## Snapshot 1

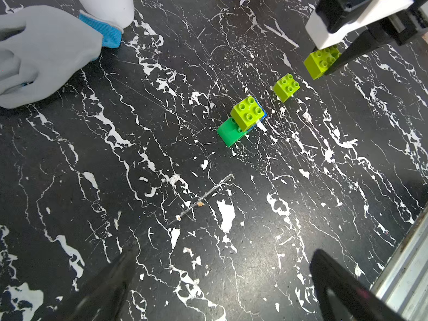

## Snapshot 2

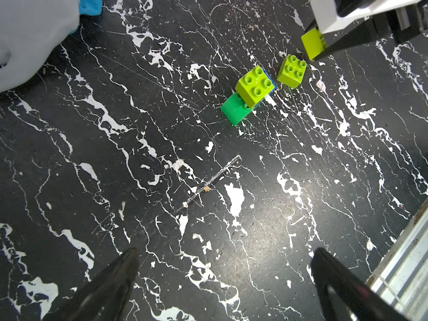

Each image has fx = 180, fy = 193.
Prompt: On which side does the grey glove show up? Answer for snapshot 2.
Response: Left

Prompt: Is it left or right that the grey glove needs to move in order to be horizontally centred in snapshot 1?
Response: Right

